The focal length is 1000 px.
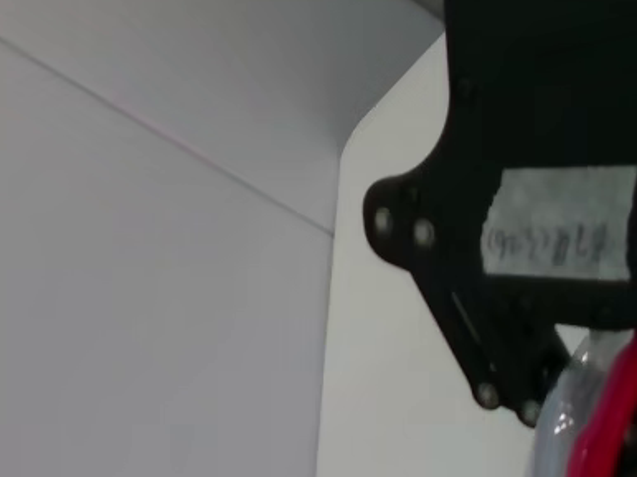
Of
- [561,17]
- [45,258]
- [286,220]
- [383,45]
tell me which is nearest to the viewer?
[561,17]

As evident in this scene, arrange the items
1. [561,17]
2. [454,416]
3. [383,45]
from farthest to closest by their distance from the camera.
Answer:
[383,45]
[454,416]
[561,17]

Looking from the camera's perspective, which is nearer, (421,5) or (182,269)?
(182,269)

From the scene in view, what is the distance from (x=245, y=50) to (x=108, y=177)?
0.160 m

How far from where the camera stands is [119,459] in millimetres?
456

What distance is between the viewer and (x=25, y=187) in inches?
19.87

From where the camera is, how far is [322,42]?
709 mm

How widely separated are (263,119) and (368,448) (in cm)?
25.2

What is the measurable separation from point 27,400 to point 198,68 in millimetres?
256

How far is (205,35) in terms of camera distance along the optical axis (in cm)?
63.9

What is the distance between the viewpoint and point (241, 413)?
509mm

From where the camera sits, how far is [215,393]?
1.662 feet

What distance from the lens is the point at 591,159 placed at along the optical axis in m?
0.126

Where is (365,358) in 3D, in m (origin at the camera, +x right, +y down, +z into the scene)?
(0.024, 0.061, 0.504)

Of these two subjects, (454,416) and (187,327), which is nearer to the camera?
(454,416)

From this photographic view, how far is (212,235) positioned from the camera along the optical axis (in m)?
0.562

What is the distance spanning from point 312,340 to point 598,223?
442mm

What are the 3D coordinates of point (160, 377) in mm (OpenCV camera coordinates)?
(-78, 69, 493)

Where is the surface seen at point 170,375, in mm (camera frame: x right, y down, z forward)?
(-74, 68, 497)

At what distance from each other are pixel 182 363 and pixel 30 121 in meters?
0.150

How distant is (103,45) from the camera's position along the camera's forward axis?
58.4 cm

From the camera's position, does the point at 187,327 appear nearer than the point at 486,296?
No
